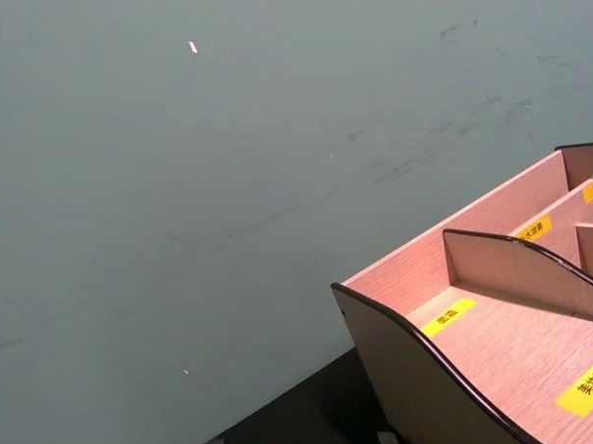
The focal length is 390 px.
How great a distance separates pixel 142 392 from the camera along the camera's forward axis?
39.1 centimetres

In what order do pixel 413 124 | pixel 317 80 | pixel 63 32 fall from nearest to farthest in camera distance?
pixel 63 32, pixel 317 80, pixel 413 124

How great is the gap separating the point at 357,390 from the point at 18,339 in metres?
0.317

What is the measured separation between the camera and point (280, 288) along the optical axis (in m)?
0.410

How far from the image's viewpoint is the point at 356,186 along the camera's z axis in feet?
1.341

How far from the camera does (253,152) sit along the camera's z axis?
36.7 cm

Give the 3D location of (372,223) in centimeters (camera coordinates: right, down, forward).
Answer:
(8.4, 0.2, 42.6)

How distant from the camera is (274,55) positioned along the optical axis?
350 mm

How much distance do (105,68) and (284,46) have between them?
6.14 inches

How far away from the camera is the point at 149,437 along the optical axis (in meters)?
0.405

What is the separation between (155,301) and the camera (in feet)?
1.222

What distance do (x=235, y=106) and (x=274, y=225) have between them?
0.398ft

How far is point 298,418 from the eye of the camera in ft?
1.241

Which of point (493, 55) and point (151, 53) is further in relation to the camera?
point (493, 55)

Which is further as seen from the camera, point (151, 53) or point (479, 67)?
point (479, 67)

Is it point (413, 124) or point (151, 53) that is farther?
point (413, 124)

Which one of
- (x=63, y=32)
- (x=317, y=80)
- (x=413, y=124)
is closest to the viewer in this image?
(x=63, y=32)

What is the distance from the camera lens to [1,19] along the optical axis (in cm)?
28.2

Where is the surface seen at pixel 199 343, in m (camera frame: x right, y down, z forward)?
(-0.100, 0.126, 0.397)

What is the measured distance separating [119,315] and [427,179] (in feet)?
1.154

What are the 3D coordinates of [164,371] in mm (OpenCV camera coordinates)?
(-135, 153, 393)

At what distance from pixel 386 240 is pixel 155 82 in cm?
28.5

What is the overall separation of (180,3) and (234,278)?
255 millimetres
